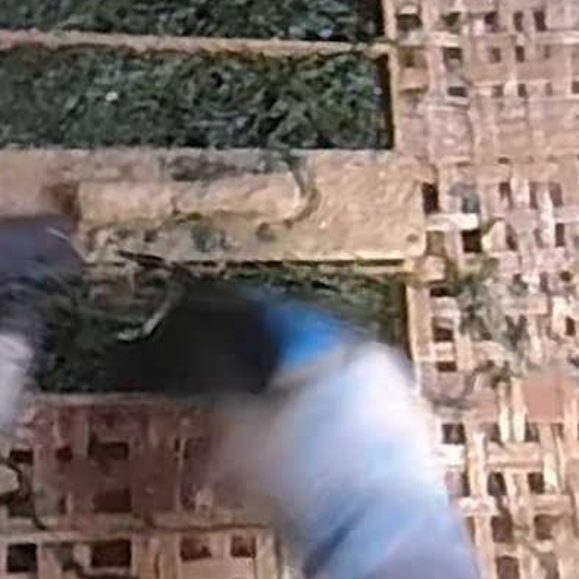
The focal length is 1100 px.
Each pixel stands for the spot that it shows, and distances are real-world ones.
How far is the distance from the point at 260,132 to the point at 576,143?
6.79 inches

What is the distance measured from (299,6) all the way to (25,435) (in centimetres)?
25.8

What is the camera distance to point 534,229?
1.912ft

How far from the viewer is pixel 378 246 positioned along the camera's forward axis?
53.8cm

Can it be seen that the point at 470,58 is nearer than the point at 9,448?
No

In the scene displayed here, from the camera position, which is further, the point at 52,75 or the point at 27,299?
the point at 52,75

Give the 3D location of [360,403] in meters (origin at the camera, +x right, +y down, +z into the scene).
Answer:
(0.027, 0.042, 0.422)

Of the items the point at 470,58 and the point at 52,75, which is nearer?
the point at 52,75

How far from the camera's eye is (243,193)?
1.654 feet

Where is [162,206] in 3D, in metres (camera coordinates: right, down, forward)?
(-0.058, -0.038, 0.498)

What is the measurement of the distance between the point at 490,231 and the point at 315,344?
18.3 centimetres

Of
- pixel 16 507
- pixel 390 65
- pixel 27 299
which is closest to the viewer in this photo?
pixel 27 299

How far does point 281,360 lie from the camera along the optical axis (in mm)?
427

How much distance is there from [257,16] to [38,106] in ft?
0.408

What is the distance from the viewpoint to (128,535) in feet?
1.719

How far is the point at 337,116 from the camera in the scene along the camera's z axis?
56.1 cm

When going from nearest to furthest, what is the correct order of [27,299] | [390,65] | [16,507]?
[27,299]
[16,507]
[390,65]

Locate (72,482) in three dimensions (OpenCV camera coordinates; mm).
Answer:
(-103, 91, 527)

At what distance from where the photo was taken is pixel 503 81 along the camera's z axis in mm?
595

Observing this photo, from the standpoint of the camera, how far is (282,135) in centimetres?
55.5

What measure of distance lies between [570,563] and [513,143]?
213 millimetres

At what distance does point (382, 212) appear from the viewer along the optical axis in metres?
0.540

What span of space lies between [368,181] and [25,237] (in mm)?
172
